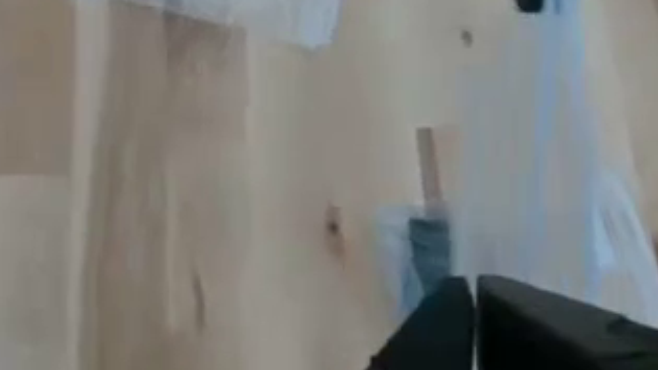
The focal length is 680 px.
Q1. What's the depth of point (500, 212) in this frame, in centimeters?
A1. approx. 36.4 centimeters

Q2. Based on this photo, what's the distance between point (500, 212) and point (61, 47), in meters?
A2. approx. 0.248 meters

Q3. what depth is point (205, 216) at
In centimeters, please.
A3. approx. 34.9 centimeters

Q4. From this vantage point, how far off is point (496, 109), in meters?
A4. approx. 0.383 meters

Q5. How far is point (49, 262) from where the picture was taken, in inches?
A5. approx. 13.2 inches

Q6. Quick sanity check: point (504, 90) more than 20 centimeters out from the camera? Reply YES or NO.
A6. YES

